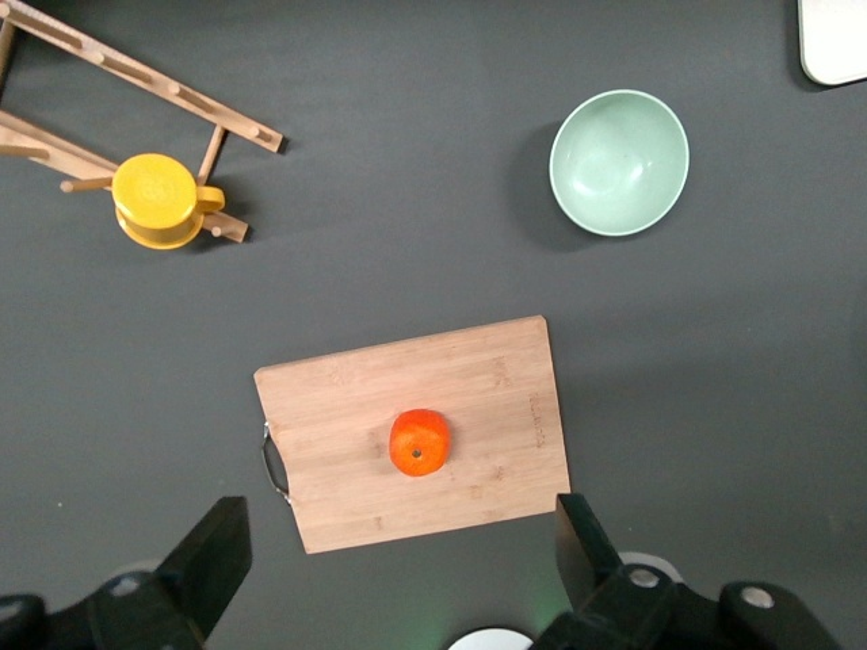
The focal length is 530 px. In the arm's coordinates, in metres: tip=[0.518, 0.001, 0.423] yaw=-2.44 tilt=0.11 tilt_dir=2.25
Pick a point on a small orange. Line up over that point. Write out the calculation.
Small orange: at (420, 442)
Spot straight below the gripper: (428, 309)
Offset right in the image ≈ -0.010 m
Offset up in the image ≈ -0.130 m
Image right, in the arm's axes = (cos(yaw), sin(yaw)) = (cos(-2.44), sin(-2.44)) = (-0.764, -0.645)
Image up, in the arm's axes = (-sin(yaw), cos(yaw)) = (0.645, -0.764)
Move = offset right × image right + offset up × image up = -0.010 × (-0.764, -0.645) + (-0.130) × (0.645, -0.764) = (-0.076, 0.106) m
New position = tip + move = (0.518, 0.001) + (-0.076, 0.106) = (0.442, 0.107) m
Length of the move = √((-0.076)² + 0.106²) = 0.130 m
Lined up before moving (within 0.02 m)? 0.130 ≥ 0.02, so no
